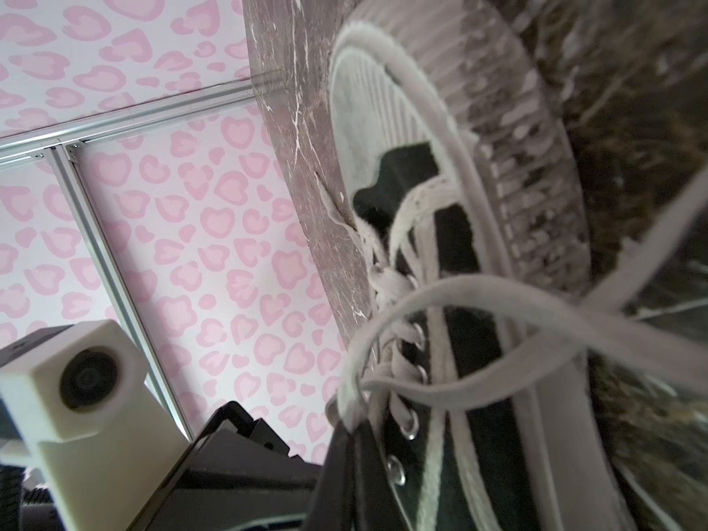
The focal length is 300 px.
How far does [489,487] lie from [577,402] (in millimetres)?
35

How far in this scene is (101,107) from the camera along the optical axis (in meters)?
0.56

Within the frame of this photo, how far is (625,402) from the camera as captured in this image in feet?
0.29

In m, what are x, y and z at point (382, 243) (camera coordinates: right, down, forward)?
(0.011, -0.008, 0.118)

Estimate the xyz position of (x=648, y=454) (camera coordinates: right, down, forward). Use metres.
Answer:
(0.086, 0.052, 0.087)

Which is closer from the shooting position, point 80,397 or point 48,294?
point 80,397

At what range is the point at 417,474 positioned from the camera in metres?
0.09

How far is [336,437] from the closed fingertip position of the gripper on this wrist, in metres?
0.01

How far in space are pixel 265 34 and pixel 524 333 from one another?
397 mm

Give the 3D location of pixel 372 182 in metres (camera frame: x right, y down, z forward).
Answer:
(0.007, -0.027, 0.106)

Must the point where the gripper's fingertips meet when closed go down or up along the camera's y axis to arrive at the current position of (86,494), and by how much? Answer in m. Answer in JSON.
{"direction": "down", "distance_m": 0.026}

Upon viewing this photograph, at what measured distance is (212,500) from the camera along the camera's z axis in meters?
0.11

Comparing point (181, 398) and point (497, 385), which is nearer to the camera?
point (497, 385)

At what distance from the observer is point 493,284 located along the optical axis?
0.235 feet

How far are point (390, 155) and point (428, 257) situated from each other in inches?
1.14

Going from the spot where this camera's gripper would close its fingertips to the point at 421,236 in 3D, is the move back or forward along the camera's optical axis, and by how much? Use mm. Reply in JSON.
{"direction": "back", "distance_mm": 17}

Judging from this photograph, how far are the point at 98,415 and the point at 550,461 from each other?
14.9 centimetres

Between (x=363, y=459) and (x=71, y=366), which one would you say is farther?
(x=71, y=366)

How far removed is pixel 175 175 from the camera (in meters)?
0.65

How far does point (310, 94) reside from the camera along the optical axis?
0.867 feet

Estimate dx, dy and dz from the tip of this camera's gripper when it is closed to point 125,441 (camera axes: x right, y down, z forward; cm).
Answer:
(-9.1, 1.6, 2.5)

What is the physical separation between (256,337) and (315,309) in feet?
0.49

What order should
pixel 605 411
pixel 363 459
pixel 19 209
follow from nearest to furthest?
pixel 363 459
pixel 605 411
pixel 19 209

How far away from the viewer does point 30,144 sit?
546 mm

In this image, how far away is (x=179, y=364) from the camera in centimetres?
66.2

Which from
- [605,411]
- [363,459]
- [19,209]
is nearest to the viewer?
[363,459]

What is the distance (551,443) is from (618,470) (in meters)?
0.04
